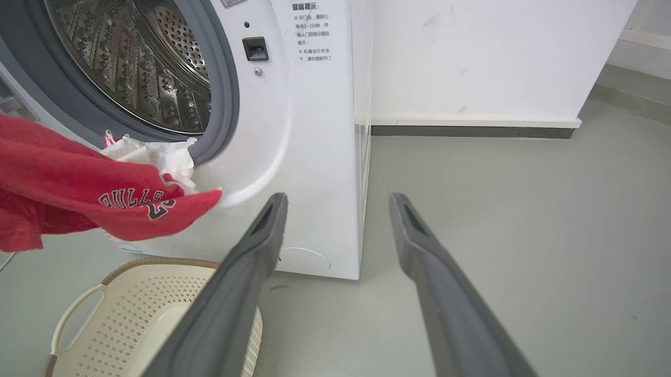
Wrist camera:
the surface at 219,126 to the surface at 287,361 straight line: 438 millimetres
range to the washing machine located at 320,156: 328 millimetres
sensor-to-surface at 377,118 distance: 939 millimetres
